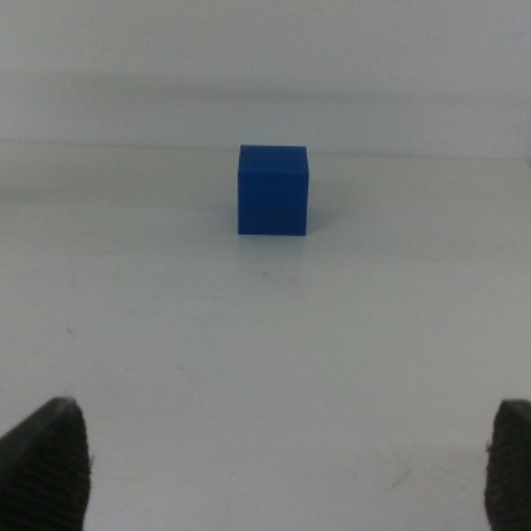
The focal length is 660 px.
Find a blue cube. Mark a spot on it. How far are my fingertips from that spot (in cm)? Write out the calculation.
Where the fingertips would meet: at (288, 448), depth ≈ 11.9 cm
Blue cube: at (275, 164), depth ≈ 47.7 cm
Ahead = object depth - fingertip depth = 47.7 - 11.9 = 35.8 cm
Right of the fingertips ≈ 1.3 cm
Down from the fingertips ≈ -10.7 cm
Straight-line distance = sqrt(ahead^2 + right^2 + down^2) = sqrt(35.8^2 + 1.3^2 + (-10.7)^2) = 37.4 cm
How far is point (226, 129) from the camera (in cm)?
63.7
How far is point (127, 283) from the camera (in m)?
0.44
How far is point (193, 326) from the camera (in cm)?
39.8
